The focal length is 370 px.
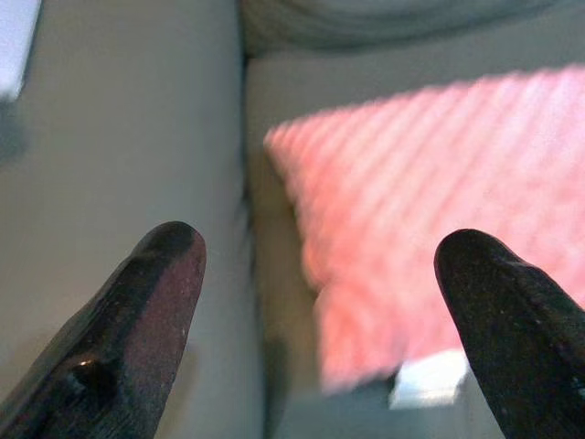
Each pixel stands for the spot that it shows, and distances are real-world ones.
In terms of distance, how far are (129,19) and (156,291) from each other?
0.312 m

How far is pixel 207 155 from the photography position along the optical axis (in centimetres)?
28.8

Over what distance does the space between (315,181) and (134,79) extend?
0.157m

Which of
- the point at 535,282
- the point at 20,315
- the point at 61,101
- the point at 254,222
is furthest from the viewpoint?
the point at 254,222

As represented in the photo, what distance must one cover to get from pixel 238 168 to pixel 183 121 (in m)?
0.063

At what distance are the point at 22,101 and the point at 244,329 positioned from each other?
8.71 inches

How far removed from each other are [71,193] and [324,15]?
36.7 cm

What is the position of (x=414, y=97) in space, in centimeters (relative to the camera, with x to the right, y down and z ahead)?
(9.7, -10.3, 30.8)

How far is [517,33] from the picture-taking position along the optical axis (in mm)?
457

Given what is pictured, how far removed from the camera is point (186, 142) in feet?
0.903

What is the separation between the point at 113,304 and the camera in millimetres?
65

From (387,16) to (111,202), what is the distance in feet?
1.296

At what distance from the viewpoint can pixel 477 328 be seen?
0.083 m

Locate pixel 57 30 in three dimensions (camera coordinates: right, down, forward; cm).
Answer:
(-18.7, -14.6, 28.0)

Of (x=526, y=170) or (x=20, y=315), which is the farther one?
(x=526, y=170)

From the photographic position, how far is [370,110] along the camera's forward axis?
307 millimetres

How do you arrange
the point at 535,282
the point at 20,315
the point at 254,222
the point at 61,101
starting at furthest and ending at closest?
the point at 254,222 → the point at 61,101 → the point at 20,315 → the point at 535,282

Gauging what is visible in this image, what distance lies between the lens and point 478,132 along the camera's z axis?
27.2cm

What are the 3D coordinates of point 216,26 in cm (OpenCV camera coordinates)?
(-8.3, -19.3, 36.6)

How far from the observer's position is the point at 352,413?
0.280 meters

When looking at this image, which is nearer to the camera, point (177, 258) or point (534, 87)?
point (177, 258)

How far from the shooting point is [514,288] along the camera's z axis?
0.073 m
